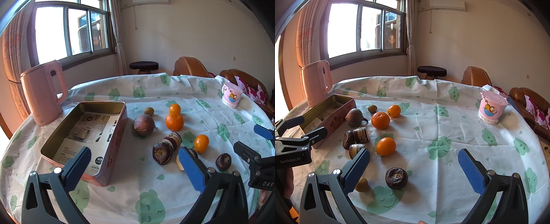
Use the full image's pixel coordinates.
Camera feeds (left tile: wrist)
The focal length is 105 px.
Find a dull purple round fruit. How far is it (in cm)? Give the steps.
Pixel: (143, 124)
Endpoints: (133, 130), (154, 120)
Span in pixels = √((154 - 133)² + (130 - 120)²) = 23 px
Actual span ≈ 4.6 cm
Distance from the camera = focal length × actual span / span in pixels = 105 × 4.6 / 23 = 21.0 cm
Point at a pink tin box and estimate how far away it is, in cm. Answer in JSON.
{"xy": [118, 134], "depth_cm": 21.1}
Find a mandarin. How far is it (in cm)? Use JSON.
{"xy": [174, 121], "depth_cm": 22.4}
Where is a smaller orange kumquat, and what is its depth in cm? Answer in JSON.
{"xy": [174, 108], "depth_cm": 27.3}
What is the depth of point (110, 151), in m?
0.168
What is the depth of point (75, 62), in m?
1.099
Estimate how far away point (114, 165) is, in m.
0.182
